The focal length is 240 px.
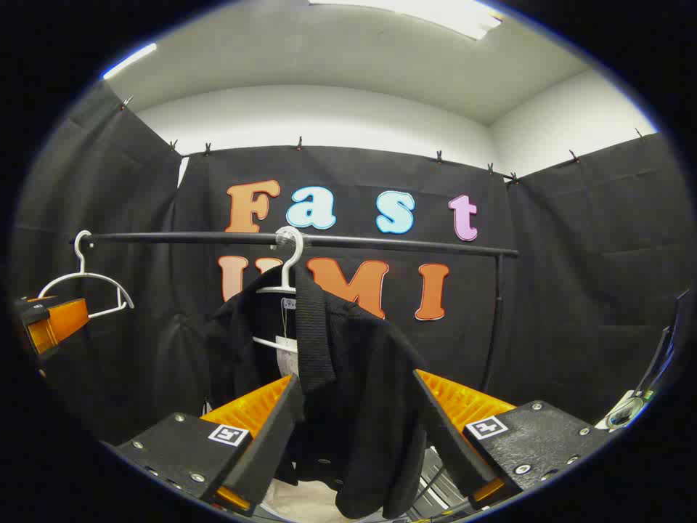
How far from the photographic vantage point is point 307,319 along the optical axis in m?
0.24

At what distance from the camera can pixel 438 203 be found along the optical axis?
1.20m

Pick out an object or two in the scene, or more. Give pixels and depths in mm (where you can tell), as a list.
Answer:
- white hanger [287, 266]
- black garment [348, 392]: 241 mm

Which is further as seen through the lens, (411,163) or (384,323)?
(411,163)

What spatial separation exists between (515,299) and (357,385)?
1.41 meters

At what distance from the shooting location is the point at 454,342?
1.08 m

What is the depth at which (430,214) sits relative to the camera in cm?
117.8

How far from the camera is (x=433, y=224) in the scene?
1.17 metres

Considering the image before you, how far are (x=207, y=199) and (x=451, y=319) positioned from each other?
1.50m

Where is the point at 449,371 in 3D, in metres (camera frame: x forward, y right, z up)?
(1.057, 0.553, -0.683)

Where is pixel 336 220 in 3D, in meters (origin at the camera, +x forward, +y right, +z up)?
(1.121, -0.059, 0.228)

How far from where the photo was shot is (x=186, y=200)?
3.341ft

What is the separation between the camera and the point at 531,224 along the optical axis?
1161 mm

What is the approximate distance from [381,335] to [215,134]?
2.32 m

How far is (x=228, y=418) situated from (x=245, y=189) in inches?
48.64

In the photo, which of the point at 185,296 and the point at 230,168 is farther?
the point at 230,168

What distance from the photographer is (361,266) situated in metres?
1.08

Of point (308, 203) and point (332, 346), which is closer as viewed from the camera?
point (332, 346)
